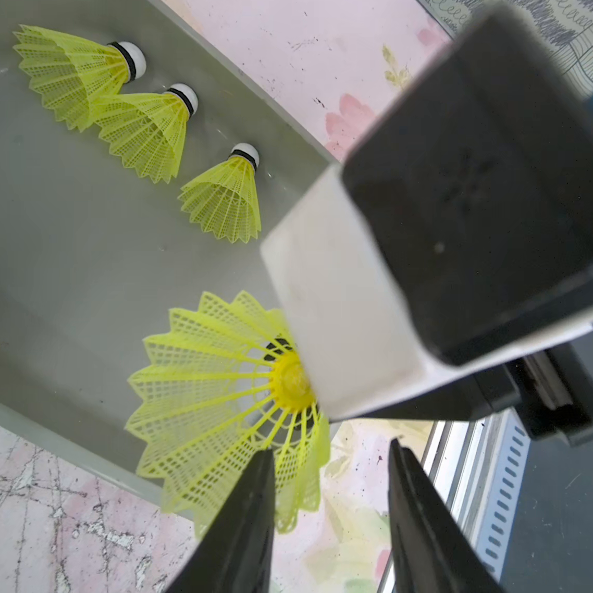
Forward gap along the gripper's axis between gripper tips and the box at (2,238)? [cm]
16.3 centimeters
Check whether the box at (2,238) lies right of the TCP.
nope
